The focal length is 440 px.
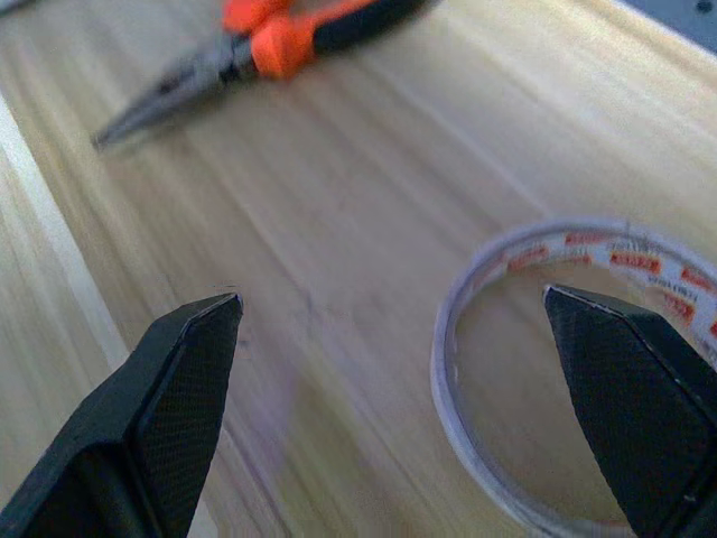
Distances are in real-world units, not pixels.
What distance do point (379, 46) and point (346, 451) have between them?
0.155m

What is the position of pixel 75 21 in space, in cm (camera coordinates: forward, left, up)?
(21.6, 13.6, 12.0)

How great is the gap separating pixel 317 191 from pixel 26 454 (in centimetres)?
12.4

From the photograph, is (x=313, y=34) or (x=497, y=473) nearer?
(x=497, y=473)

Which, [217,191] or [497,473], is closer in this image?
[497,473]

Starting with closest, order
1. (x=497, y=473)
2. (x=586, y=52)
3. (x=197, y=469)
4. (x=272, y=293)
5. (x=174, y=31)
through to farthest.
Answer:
(x=197, y=469), (x=497, y=473), (x=272, y=293), (x=586, y=52), (x=174, y=31)

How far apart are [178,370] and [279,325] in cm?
7.1

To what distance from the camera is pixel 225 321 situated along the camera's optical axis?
93mm

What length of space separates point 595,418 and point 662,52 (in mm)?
153

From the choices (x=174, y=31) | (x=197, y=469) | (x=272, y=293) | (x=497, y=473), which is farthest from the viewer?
(x=174, y=31)

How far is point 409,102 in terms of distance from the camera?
168mm

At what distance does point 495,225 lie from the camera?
0.143 m

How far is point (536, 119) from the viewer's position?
0.522 feet

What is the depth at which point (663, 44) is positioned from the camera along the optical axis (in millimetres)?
166

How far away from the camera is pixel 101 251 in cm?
16.0

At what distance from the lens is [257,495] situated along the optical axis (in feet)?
0.393

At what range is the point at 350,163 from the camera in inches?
6.33

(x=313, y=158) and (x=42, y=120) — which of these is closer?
(x=313, y=158)

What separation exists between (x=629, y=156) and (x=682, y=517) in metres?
0.123

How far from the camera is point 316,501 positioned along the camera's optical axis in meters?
0.117

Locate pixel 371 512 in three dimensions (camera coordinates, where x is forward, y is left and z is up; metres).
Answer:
(0.114, -0.005, -0.064)

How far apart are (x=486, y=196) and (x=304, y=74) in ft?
0.297

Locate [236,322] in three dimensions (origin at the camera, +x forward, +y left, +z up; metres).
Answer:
(0.103, 0.027, -0.013)
